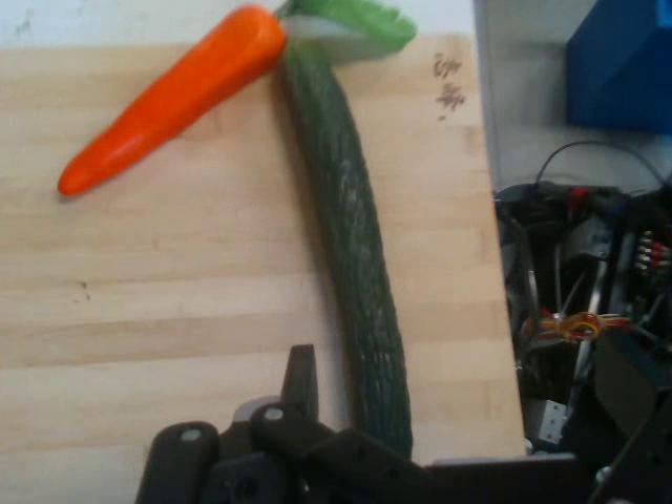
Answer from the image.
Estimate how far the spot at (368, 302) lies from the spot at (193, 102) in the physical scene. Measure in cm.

17.0 centimetres

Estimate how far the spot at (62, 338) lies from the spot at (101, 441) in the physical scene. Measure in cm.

6.7 centimetres

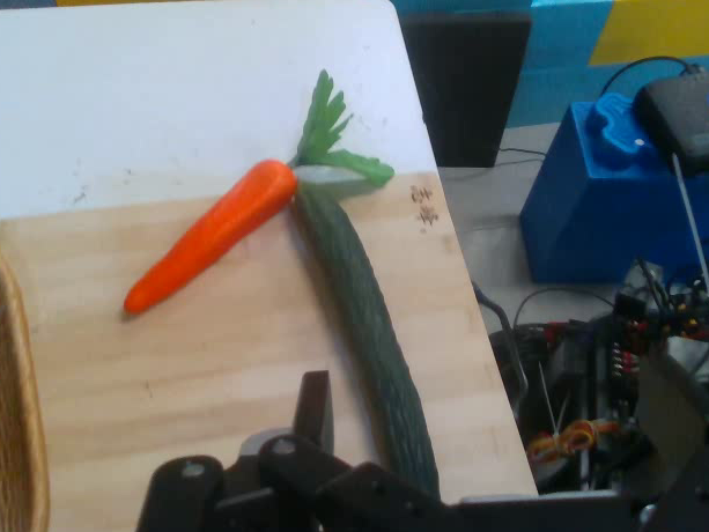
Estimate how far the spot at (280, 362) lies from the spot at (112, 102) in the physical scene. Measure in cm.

32.7 centimetres

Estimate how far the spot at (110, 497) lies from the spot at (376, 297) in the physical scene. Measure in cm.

23.2 centimetres

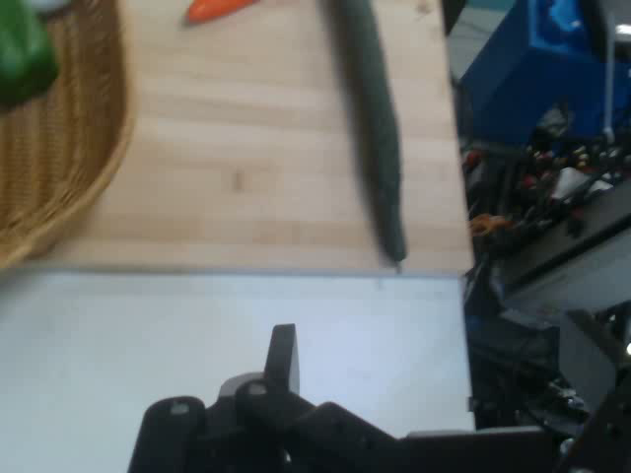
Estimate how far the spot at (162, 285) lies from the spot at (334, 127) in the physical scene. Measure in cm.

22.8 centimetres

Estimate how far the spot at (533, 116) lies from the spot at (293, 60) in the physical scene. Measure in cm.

79.1 centimetres

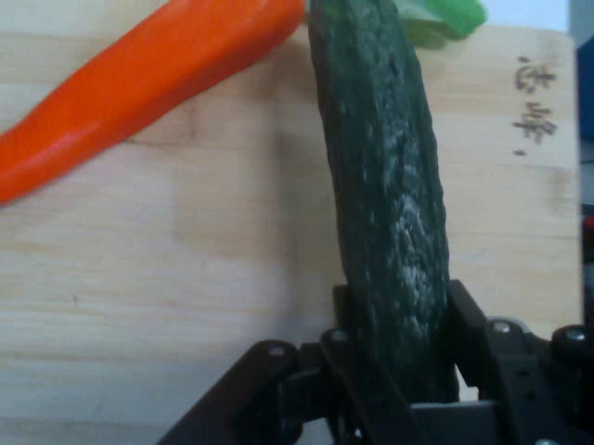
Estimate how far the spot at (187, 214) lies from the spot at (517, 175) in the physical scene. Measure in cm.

15.3 centimetres

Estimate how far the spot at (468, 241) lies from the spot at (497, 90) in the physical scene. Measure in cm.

7.5 centimetres

